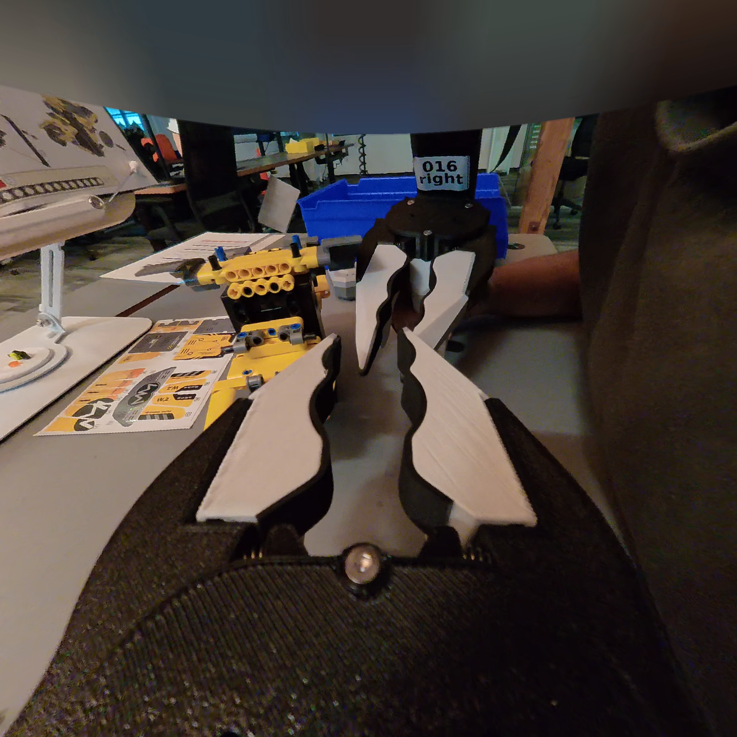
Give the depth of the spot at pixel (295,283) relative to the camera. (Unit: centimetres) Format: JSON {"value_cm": 19.4}
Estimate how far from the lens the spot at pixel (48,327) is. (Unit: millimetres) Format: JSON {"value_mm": 370}
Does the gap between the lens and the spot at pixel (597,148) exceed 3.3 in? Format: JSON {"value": true}
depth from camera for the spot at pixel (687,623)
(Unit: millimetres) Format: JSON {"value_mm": 118}
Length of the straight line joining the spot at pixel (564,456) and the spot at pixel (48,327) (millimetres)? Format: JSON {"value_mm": 551}
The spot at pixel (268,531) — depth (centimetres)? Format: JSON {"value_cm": 6.3}
